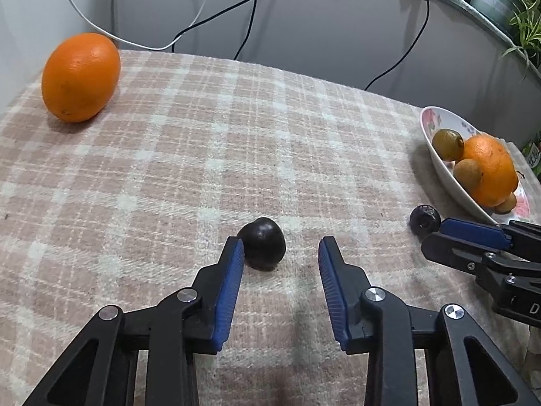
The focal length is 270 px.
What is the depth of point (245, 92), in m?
0.232
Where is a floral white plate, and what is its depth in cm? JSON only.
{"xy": [435, 118], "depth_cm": 26.7}
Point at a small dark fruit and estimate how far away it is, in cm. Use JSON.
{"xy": [263, 239], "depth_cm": 12.7}
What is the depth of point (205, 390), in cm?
8.4
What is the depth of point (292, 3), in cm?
35.7
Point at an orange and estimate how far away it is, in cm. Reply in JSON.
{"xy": [498, 182], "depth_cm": 18.2}
